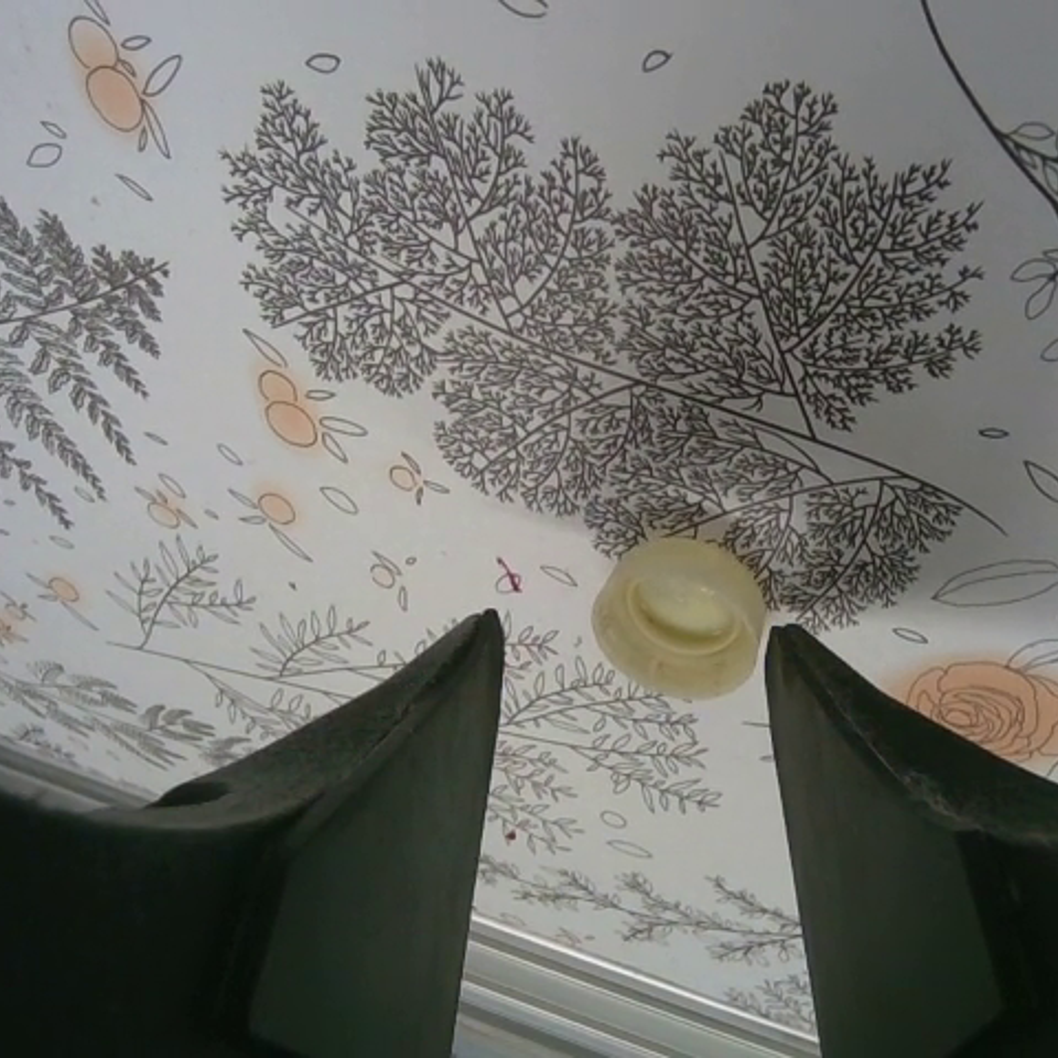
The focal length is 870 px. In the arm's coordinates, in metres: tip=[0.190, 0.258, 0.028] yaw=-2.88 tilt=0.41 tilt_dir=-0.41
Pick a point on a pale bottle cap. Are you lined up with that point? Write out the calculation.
Pale bottle cap: at (679, 620)
Where the gripper would land: (655, 593)
Gap right in the picture: about 0.005 m
Gap up in the picture: about -0.004 m
Picture right, in the arm's axes = (cos(yaw), sin(yaw)) = (cos(-2.88), sin(-2.88)) = (-0.966, -0.259)
Picture up, in the arm's axes = (-sin(yaw), cos(yaw)) = (0.259, -0.966)
Move = gap right * picture right + gap up * picture up = 0.005 * (-0.966, -0.259) + (-0.004) * (0.259, -0.966) = (-0.006, 0.003) m
Target = tip + move = (0.190, 0.258) + (-0.006, 0.003) = (0.184, 0.261) m
Distance to move = sqrt((-0.006)^2 + 0.003^2) = 0.007 m
Lined up (within 0.02 m)? 0.007 < 0.02, so yes
